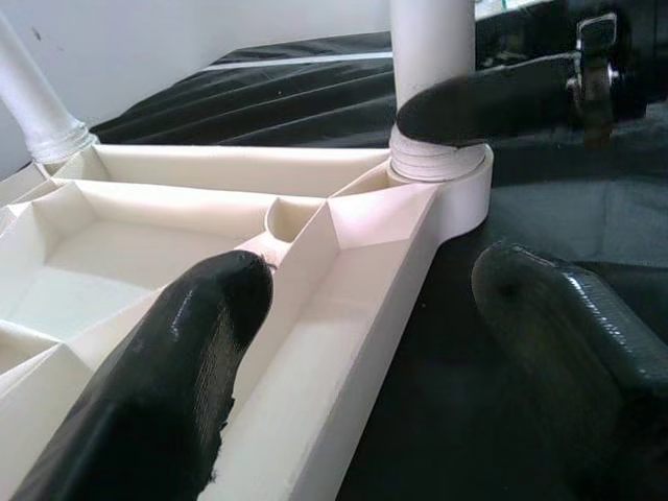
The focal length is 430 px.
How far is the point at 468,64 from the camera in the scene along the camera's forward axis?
0.18 meters

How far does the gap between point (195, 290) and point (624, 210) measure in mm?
226

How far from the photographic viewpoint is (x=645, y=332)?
0.06 meters

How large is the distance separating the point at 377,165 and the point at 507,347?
0.16m

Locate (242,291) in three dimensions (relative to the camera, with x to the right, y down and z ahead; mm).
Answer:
(-19, 8, 85)

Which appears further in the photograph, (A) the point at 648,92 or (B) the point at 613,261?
(B) the point at 613,261

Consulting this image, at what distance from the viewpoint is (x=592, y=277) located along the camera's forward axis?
0.07m

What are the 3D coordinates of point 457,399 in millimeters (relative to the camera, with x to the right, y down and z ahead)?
(44, 54, 155)

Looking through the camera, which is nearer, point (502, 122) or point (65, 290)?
point (502, 122)

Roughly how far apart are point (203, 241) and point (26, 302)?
115mm

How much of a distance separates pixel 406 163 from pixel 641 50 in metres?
0.10

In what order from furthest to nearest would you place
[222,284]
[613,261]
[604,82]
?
[613,261], [604,82], [222,284]

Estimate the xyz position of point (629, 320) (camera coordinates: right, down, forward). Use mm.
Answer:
(45, 11, 65)

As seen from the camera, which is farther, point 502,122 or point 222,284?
point 502,122

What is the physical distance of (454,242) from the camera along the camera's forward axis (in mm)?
231

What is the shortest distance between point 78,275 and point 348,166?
18.5 centimetres

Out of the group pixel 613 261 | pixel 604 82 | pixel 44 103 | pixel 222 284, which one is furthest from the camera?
pixel 44 103

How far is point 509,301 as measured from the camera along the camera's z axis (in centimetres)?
8.6

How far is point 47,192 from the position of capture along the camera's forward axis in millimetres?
308

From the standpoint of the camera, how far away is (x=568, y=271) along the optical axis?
0.07 meters

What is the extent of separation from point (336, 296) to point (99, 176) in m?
0.26

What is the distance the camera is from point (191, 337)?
0.07 m

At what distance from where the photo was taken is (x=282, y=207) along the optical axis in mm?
224
